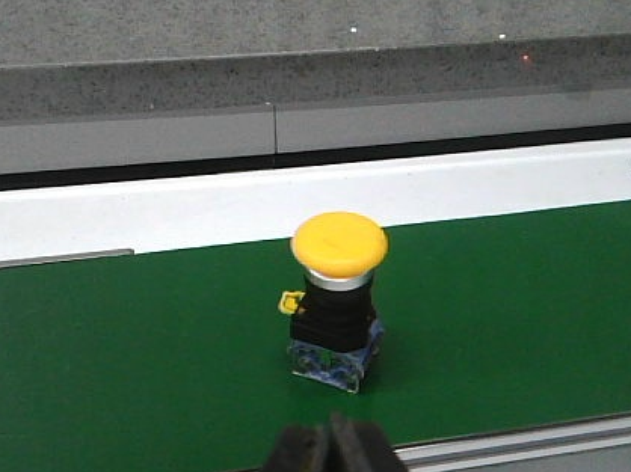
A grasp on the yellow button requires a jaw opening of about 3.7 cm.
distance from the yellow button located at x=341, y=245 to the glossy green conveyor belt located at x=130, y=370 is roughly 12.2 cm
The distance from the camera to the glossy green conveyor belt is 34.0 cm.
